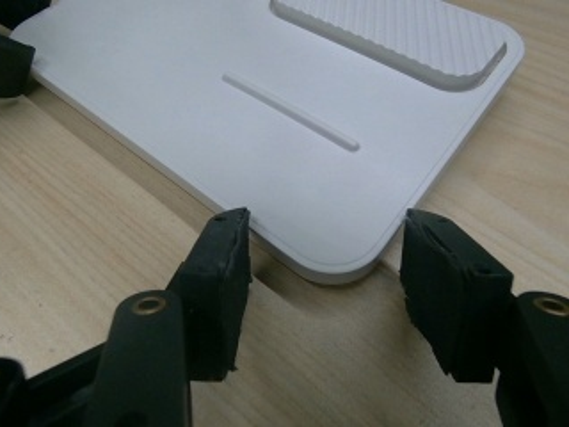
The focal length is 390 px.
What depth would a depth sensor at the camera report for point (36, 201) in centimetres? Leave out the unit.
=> 13.0
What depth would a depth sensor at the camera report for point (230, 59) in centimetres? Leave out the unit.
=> 13.7
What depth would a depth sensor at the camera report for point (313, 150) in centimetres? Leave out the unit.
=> 10.6
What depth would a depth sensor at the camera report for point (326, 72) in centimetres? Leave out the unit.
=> 13.5
